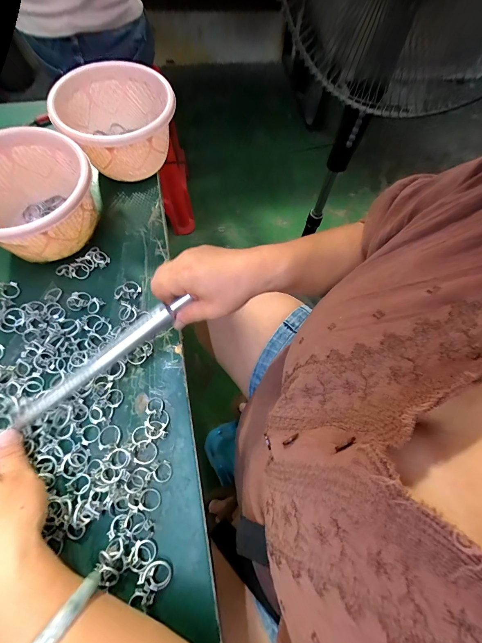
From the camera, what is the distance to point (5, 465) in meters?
0.246

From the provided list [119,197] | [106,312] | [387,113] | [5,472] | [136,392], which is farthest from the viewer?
[387,113]

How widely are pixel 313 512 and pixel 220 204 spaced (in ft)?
4.370

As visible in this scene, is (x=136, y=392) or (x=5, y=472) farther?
(x=136, y=392)

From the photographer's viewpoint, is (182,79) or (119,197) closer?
(119,197)

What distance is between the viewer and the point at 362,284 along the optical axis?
230mm

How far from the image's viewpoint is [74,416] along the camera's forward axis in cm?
29.7

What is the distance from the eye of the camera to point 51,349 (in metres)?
0.322

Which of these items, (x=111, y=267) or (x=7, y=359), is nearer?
(x=7, y=359)

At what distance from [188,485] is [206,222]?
126.3 cm

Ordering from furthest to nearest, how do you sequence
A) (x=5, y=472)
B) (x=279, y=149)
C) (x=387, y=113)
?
(x=279, y=149) → (x=387, y=113) → (x=5, y=472)

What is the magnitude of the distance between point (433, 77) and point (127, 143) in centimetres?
38.3

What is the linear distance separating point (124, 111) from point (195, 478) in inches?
19.55

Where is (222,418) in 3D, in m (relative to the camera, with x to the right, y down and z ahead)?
(-0.067, 0.347, 1.051)

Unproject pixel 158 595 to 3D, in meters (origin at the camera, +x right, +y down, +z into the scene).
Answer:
(-0.071, 0.236, 0.253)

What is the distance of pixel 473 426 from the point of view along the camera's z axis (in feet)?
0.474

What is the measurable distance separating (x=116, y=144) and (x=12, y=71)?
182.5 centimetres

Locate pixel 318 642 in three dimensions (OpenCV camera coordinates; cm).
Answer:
(3.9, 15.9, 14.6)

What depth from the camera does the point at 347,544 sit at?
140mm

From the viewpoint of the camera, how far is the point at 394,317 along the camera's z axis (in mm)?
192

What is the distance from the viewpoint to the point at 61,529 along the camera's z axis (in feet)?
0.865

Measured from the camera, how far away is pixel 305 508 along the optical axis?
16.1 cm

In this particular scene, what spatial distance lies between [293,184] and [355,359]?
146.8 centimetres
